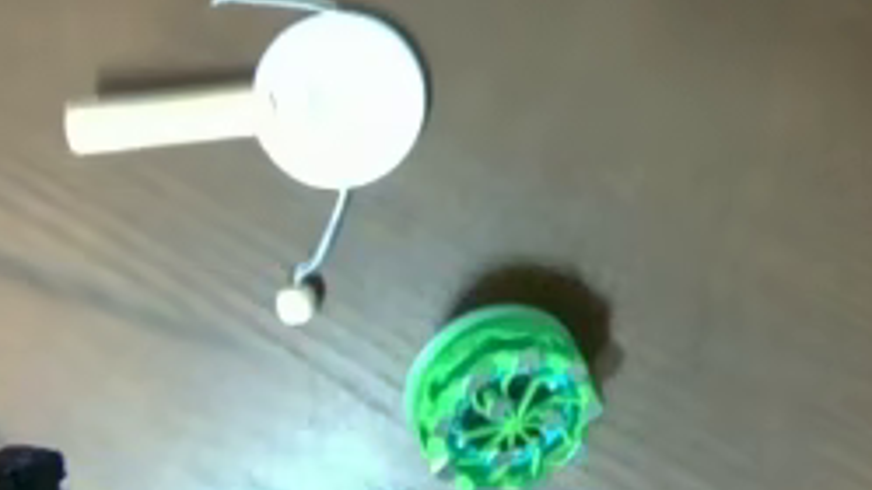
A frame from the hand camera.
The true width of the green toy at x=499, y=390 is 4.8 cm.
